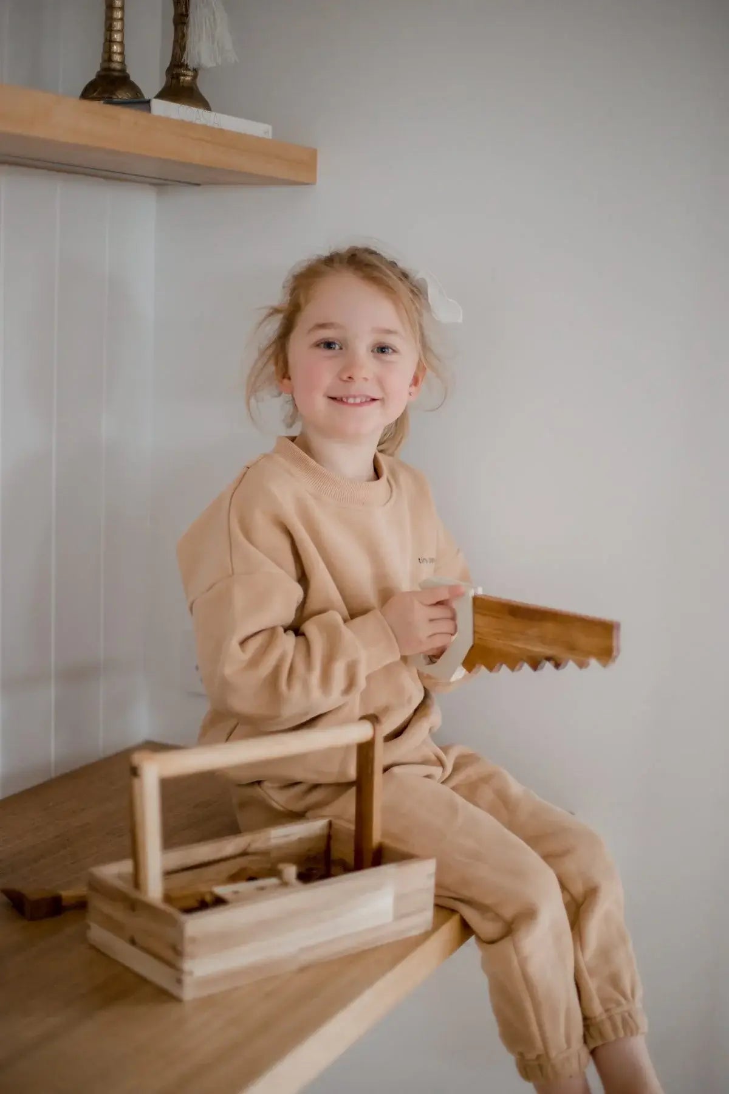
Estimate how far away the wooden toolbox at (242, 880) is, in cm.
90.4
